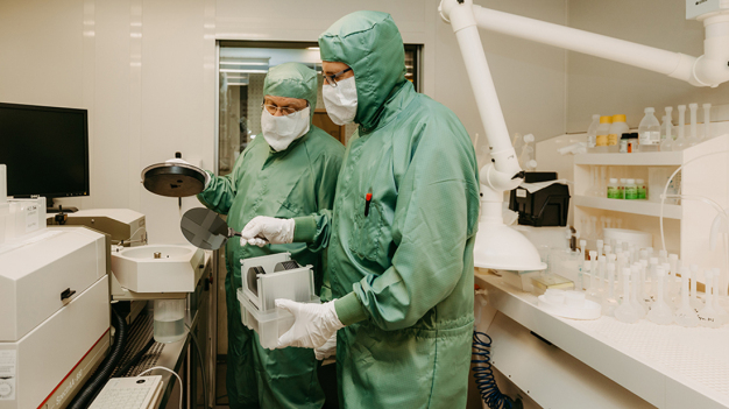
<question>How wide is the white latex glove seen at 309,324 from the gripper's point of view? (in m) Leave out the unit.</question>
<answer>0.11</answer>
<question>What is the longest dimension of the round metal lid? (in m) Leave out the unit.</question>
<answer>0.20</answer>
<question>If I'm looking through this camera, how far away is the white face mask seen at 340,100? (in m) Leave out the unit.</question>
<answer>1.42</answer>
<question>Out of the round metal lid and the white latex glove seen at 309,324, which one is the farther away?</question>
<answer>round metal lid</answer>
